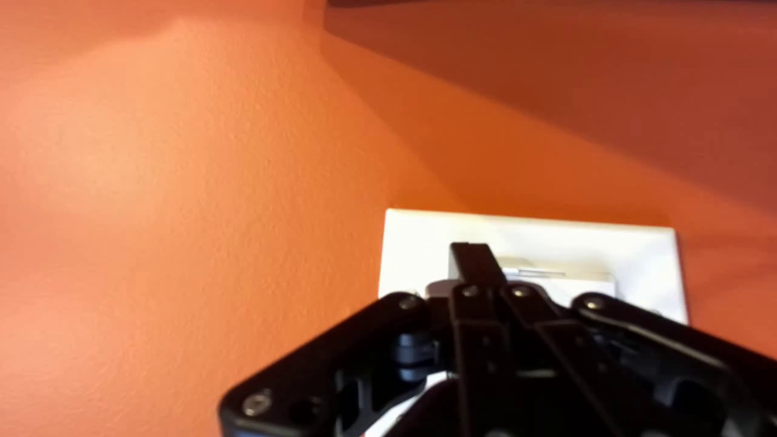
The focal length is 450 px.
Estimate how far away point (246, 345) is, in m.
0.181
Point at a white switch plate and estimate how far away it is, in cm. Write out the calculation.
Location: (624, 250)
Opposite edges: (382, 249), (681, 275)
Apparent size = sqrt((681 - 382)^2 + (275 - 249)^2) = 300 px
Physical size ≈ 12.2 cm
Depth = focal length * physical size / apparent size = 450 * 12.2 / 300 = 18.3 cm
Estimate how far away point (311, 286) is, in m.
0.188
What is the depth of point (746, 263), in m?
0.184
